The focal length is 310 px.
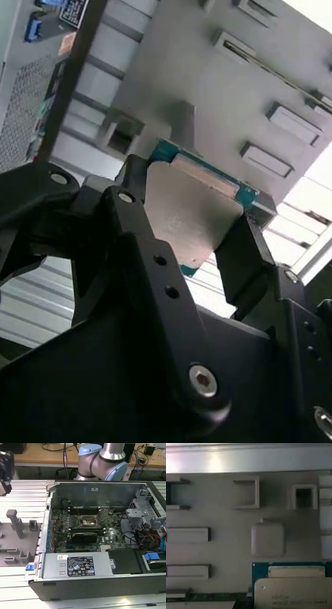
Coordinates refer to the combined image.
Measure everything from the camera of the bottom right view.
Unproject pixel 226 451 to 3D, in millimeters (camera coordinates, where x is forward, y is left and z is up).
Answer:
(402, 29, 98)

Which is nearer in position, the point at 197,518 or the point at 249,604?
the point at 249,604

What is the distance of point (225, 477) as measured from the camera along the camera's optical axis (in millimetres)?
398

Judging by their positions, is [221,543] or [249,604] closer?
[249,604]

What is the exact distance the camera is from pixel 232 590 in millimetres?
407

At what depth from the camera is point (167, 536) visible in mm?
396

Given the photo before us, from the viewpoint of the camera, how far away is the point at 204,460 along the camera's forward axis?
404 mm

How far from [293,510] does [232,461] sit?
10.2 cm

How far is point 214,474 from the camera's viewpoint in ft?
1.312

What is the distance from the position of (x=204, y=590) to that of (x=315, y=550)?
15.2 cm

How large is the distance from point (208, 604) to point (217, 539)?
0.084 m

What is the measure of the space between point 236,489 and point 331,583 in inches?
10.53

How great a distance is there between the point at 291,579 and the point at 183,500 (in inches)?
11.12

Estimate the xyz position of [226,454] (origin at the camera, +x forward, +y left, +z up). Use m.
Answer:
(0.402, 0.029, 0.095)

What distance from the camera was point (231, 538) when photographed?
15.86 inches

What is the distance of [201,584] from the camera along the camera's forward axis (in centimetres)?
40.8

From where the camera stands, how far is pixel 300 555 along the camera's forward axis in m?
0.400

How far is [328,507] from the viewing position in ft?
1.310

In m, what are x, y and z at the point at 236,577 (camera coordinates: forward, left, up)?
(0.406, 0.015, -0.066)

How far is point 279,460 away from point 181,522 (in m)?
0.151
